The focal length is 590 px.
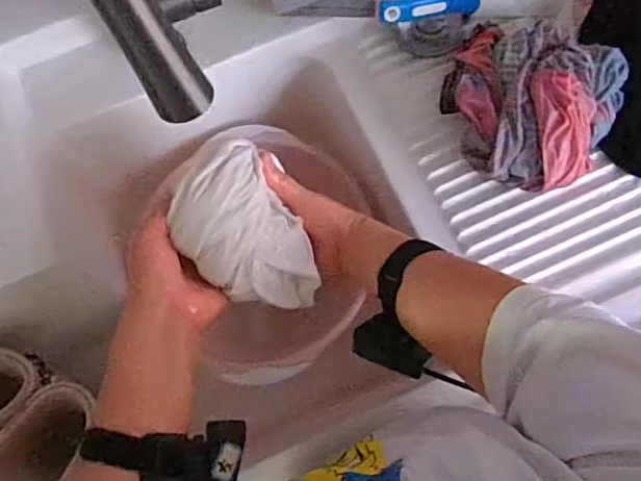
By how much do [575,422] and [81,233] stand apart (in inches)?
20.43

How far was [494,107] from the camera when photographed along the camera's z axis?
542 millimetres

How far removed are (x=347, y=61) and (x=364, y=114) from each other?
0.063 m

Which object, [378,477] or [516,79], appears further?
[516,79]

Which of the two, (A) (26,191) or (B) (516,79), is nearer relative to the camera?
(B) (516,79)

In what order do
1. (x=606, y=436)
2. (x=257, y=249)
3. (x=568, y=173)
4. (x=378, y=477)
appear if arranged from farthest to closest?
(x=568, y=173) → (x=257, y=249) → (x=378, y=477) → (x=606, y=436)

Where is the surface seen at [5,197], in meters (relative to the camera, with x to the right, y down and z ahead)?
(-0.296, -0.041, 0.575)

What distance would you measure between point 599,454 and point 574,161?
32.2 cm

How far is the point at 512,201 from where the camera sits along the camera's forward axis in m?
0.566

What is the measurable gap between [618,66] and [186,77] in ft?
1.331

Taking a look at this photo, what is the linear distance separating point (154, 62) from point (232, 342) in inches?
17.47

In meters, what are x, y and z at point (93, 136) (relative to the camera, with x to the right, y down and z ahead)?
(-0.247, -0.113, 0.657)

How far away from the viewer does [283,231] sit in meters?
0.508

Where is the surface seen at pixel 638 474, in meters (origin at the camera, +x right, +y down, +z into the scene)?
(0.146, 0.107, 0.260)

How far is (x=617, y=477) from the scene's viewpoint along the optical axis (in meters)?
0.266

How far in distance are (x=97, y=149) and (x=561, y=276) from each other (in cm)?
51.0

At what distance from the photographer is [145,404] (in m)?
0.420

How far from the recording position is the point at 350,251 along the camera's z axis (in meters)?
0.549

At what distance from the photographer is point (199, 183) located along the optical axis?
18.78 inches

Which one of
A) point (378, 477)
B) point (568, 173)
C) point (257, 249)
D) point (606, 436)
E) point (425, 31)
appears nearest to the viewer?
point (606, 436)

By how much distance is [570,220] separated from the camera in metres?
0.563

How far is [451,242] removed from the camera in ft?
1.893
